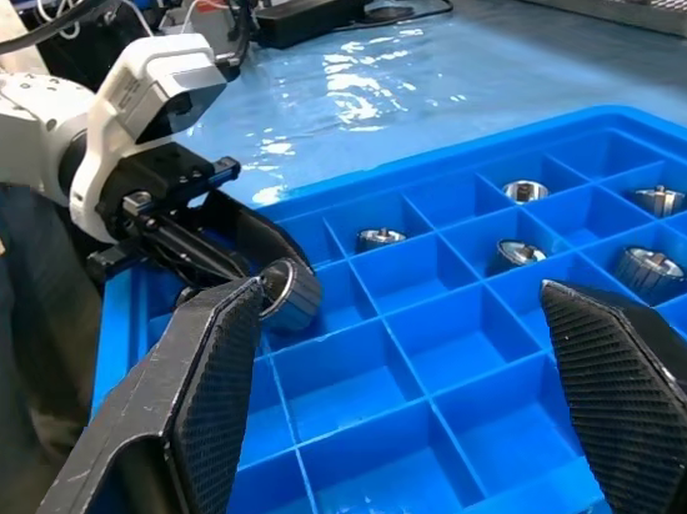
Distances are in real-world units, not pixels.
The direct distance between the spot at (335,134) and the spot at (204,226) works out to 26.1 centimetres.
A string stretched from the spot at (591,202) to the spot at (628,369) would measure 24.9 centimetres.
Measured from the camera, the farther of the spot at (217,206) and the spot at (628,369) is the spot at (217,206).
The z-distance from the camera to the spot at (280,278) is 22.6 centimetres.
